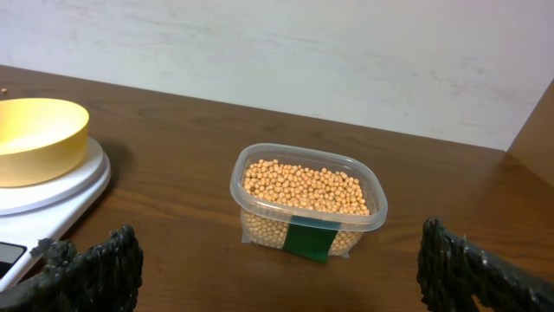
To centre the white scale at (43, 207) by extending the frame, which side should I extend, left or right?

Left.

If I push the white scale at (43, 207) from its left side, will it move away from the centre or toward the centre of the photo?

Toward the centre.

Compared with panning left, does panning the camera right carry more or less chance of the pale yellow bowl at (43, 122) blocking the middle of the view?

Less.

